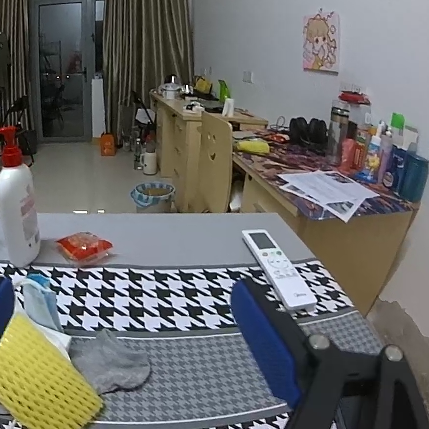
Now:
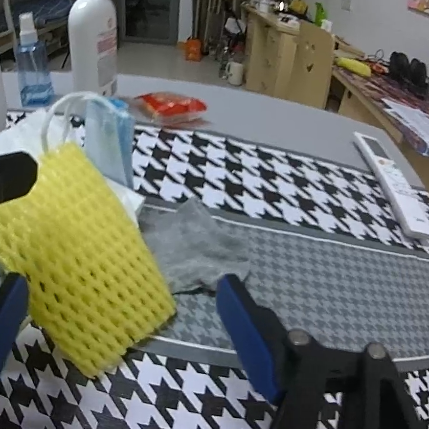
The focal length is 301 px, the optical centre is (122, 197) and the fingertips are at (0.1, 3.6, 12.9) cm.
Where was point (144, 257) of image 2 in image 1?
[76, 377]
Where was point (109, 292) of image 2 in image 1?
[59, 400]
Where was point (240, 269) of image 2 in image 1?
[143, 372]
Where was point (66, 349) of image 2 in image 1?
out of view
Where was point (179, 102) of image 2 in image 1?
[90, 245]
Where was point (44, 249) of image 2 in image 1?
[17, 382]
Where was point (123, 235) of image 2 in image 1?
[60, 367]
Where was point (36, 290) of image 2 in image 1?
[17, 405]
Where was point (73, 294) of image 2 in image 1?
[38, 404]
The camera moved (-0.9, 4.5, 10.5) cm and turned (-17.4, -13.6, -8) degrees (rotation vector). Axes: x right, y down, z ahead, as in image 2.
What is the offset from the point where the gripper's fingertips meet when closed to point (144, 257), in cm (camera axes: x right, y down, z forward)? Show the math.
In image 1: (76, 377)
Lens distortion: too large to triangulate
Depth by eye ≈ 15.6 cm
Right of the camera = (x − centre x) × depth ÷ focal length = (144 − 122) × 15.6 ÷ 301 = 1.1 cm
Down from the camera = (y − centre y) × depth ÷ focal length = (257 − 197) × 15.6 ÷ 301 = 3.1 cm
From the fingertips = (right, down, depth) − fingertips = (1.1, 3.1, 15.6) − (0.1, 3.6, 12.9) = (1.0, -0.5, 2.7) cm
Between the fingers? no
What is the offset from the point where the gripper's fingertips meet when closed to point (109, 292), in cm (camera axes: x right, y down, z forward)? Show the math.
In image 1: (59, 400)
Lens distortion: too large to triangulate
Depth by eye ≈ 14.4 cm
Right of the camera ≈ -0.7 cm
Down from the camera ≈ 4.7 cm
From the fingertips = (right, down, depth) − fingertips = (-0.7, 4.7, 14.4) − (0.1, 3.6, 12.9) = (-0.8, 1.1, 1.5) cm
Between the fingers? maybe
